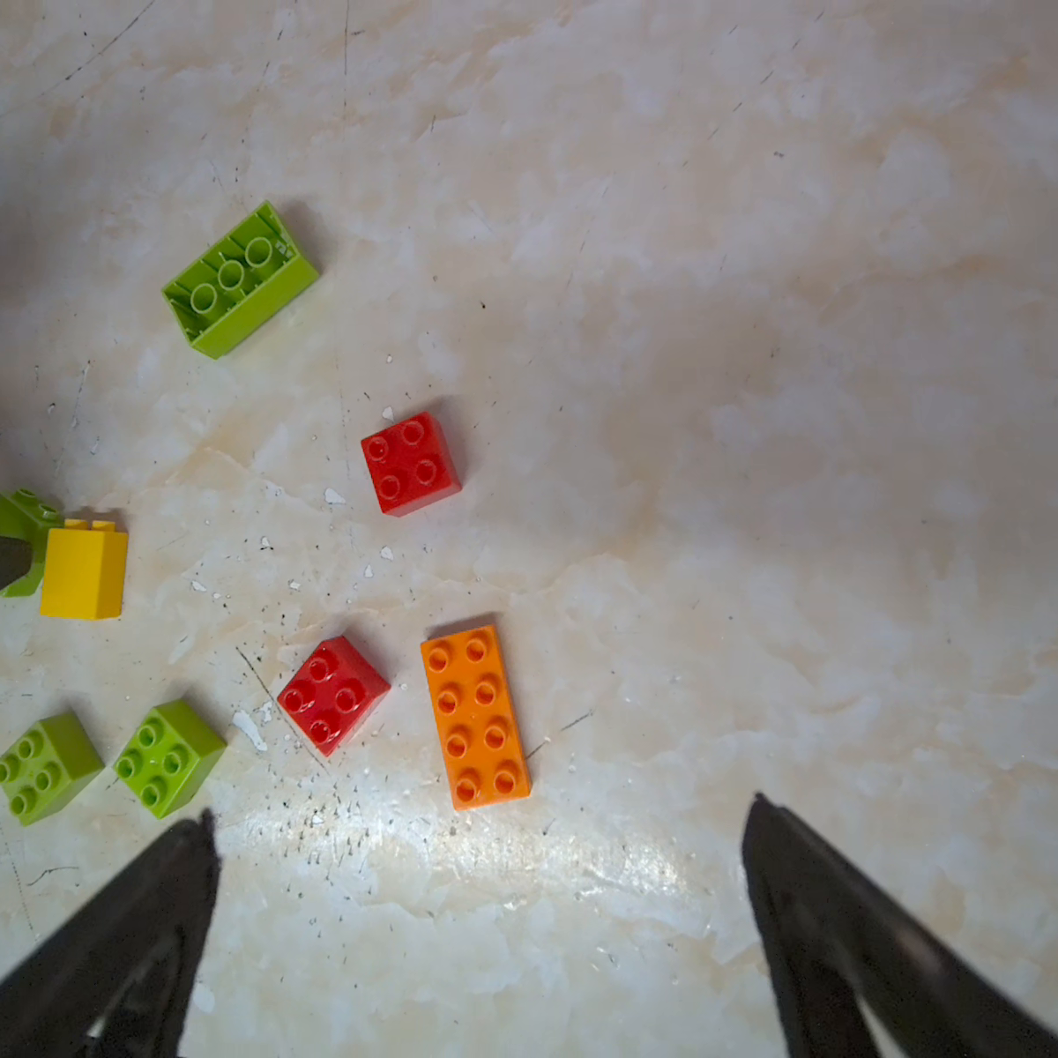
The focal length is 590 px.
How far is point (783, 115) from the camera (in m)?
0.246
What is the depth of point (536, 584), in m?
0.250
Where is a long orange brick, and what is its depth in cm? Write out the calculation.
Location: (474, 716)
Opposite edges: (437, 726), (513, 710)
Span in pixels = √((513 - 437)² + (726 - 710)²) = 78 px
Physical span ≈ 3.2 cm
Distance = focal length · physical span / span in pixels = 590 · 3.2 / 78 = 24.2 cm
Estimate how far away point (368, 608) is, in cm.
26.4
